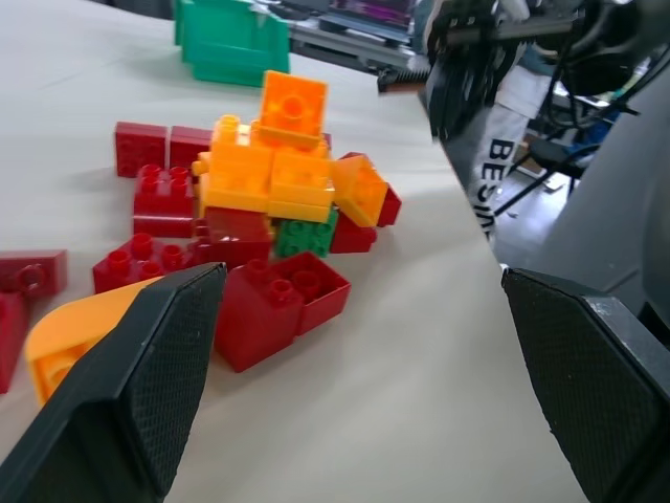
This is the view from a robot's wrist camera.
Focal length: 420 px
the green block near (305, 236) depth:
0.225 m
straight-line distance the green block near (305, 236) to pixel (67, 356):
0.134 m
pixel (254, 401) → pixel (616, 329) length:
0.128 m
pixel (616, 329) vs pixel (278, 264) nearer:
pixel (616, 329)
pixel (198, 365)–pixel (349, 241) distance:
0.175 m
